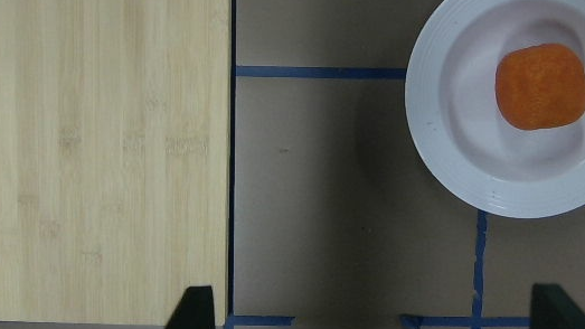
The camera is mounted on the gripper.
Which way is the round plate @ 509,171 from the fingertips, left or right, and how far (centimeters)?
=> right by 15.6
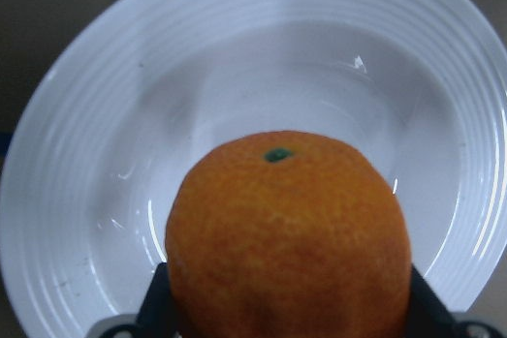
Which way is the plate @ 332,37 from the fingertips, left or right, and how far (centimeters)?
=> right by 2.0
